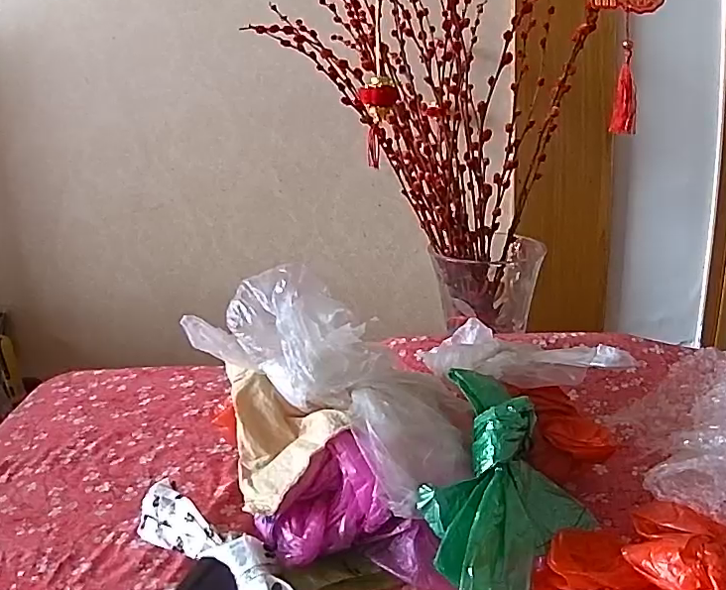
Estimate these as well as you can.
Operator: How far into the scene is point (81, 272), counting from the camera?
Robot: 42.1 inches
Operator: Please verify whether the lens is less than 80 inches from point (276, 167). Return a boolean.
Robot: true
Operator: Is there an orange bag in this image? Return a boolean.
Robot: true
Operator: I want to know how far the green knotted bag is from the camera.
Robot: 10.7 inches
